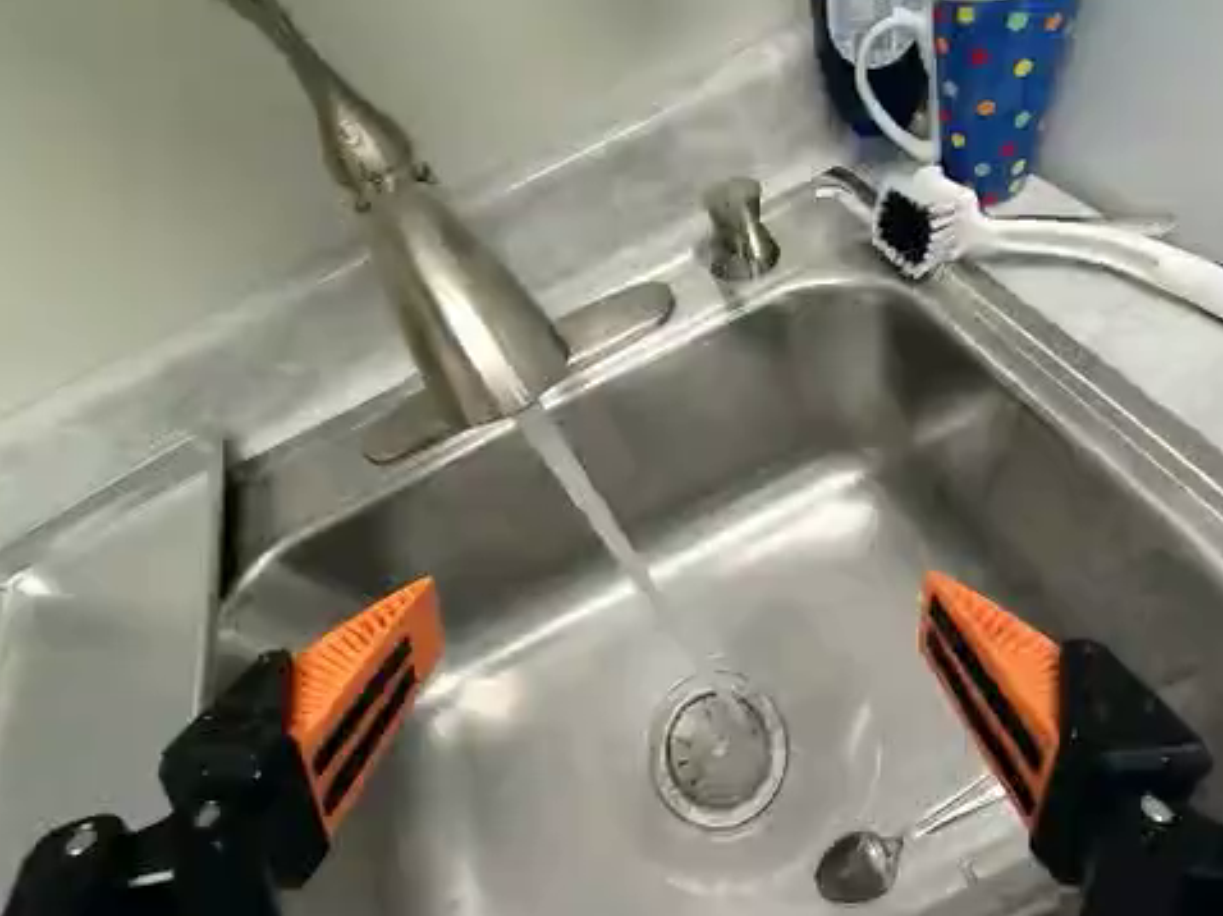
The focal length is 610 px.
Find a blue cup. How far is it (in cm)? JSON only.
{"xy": [1009, 85], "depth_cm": 36.0}
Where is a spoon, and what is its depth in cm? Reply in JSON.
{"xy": [860, 866], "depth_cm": 40.5}
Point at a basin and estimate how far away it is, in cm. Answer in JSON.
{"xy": [855, 697], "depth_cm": 47.6}
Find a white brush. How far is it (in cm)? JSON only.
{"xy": [1188, 277], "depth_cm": 33.8}
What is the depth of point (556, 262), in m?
0.501
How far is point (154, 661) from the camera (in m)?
0.387
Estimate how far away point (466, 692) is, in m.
0.542
